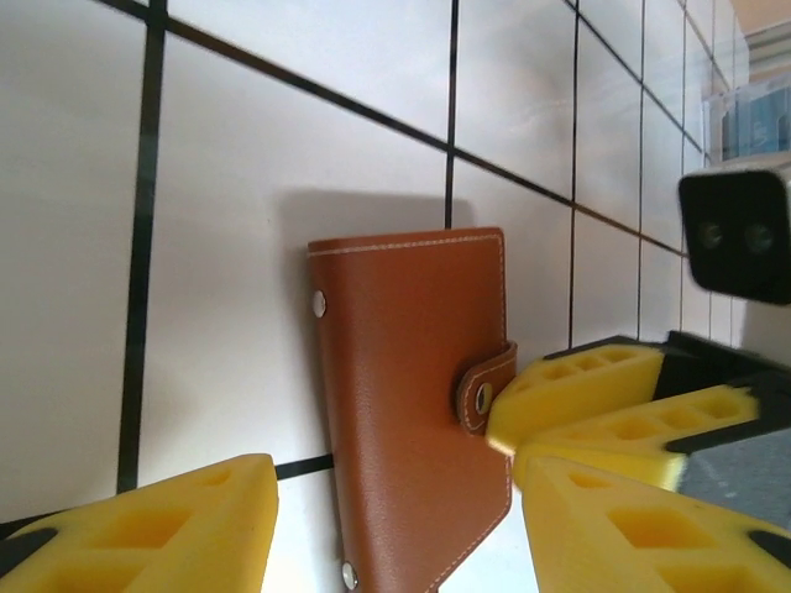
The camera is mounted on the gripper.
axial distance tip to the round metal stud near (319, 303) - 3.8 cm
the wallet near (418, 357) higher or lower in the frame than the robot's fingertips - higher
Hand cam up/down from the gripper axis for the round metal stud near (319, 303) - up
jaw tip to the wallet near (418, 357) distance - 4.5 cm
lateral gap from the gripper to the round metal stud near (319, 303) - left 2.0 cm
